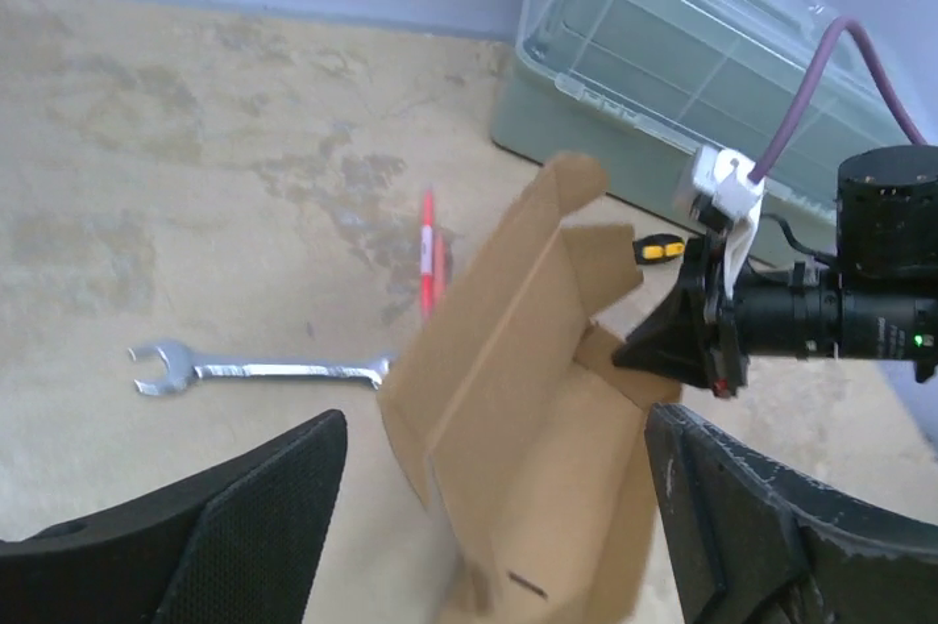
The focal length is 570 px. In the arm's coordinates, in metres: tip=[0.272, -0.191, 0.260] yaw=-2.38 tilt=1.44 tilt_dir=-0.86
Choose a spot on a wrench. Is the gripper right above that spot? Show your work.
Wrench: at (191, 367)
Going straight down, the gripper lands at: (352, 572)
Offset right in the picture ≈ -0.118 m
Offset up in the picture ≈ 0.107 m
Picture right, in the arm's axes = (cos(yaw), sin(yaw)) = (cos(-2.38), sin(-2.38)) = (-0.724, -0.690)
Picture up, in the arm's axes = (-sin(yaw), cos(yaw)) = (0.690, -0.724)
Move = offset right * picture right + offset up * picture up = -0.118 * (-0.724, -0.690) + 0.107 * (0.690, -0.724) = (0.159, 0.004) m
Target = tip + move = (0.272, -0.191) + (0.159, 0.004) = (0.431, -0.187) m
Length of the move = sqrt(0.159^2 + 0.004^2) = 0.159 m
Lined up (within 0.02 m)? 0.159 >= 0.02, so no
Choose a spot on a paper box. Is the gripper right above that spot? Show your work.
Paper box: at (513, 408)
Going straight down, the gripper lands at: (352, 572)
Offset right in the picture ≈ 0.067 m
Offset up in the picture ≈ 0.084 m
Picture right, in the arm's axes = (cos(yaw), sin(yaw)) = (cos(-2.38), sin(-2.38)) = (-0.724, -0.690)
Picture up, in the arm's axes = (-sin(yaw), cos(yaw)) = (0.690, -0.724)
Move = offset right * picture right + offset up * picture up = 0.067 * (-0.724, -0.690) + 0.084 * (0.690, -0.724) = (0.009, -0.107) m
Target = tip + move = (0.272, -0.191) + (0.009, -0.107) = (0.281, -0.298) m
Length of the move = sqrt(0.009^2 + (-0.107)^2) = 0.107 m
Lined up (within 0.02 m)? 0.107 >= 0.02, so no
